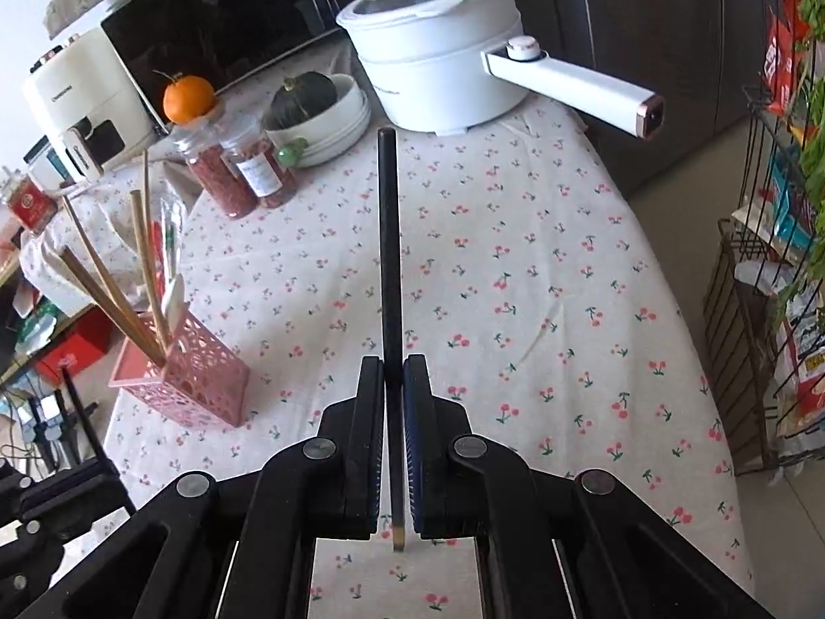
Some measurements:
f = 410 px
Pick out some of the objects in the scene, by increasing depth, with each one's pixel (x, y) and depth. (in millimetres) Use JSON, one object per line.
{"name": "pink plastic basket", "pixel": [201, 381], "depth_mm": 303}
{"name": "glass jar", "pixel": [197, 141], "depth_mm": 458}
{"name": "glass jar", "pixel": [243, 141], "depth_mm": 460}
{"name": "orange fruit", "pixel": [187, 99], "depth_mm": 512}
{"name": "white bowl", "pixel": [325, 130], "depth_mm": 516}
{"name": "dark green squash", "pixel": [301, 99], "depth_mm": 522}
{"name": "white air fryer", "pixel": [80, 93], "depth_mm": 551}

